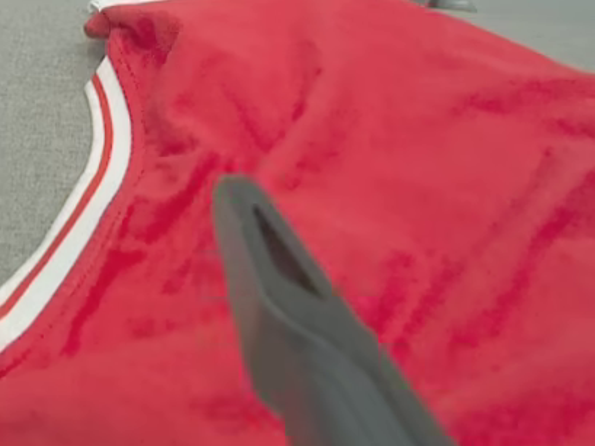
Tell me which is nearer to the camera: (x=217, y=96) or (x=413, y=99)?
(x=217, y=96)

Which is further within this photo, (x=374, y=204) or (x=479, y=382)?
(x=374, y=204)

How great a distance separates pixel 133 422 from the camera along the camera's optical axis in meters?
0.156

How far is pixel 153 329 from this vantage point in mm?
195

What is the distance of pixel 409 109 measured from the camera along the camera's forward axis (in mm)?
277

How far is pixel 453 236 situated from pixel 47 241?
0.406 ft

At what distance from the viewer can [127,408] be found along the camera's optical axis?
0.157 metres

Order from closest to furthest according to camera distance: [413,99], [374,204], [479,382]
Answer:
[479,382]
[374,204]
[413,99]

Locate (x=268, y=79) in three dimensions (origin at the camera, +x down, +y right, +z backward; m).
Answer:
(-0.053, -0.010, -0.265)

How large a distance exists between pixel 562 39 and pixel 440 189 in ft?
0.683

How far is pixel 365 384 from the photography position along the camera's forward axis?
7.5cm

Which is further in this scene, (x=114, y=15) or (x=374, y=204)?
(x=114, y=15)

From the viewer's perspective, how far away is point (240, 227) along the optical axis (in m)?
0.094

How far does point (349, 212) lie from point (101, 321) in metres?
0.085

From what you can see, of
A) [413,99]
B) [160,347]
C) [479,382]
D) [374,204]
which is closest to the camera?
[160,347]

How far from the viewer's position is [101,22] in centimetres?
29.6

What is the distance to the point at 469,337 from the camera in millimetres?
213

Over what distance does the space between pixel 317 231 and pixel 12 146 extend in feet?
0.382

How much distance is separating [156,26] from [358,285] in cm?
13.5

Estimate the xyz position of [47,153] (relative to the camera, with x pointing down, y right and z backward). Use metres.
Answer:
(-0.025, -0.090, -0.251)

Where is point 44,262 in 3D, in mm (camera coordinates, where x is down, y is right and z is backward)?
(13, -75, -209)

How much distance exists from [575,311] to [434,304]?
3.8cm

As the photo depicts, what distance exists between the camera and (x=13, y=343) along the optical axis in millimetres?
180
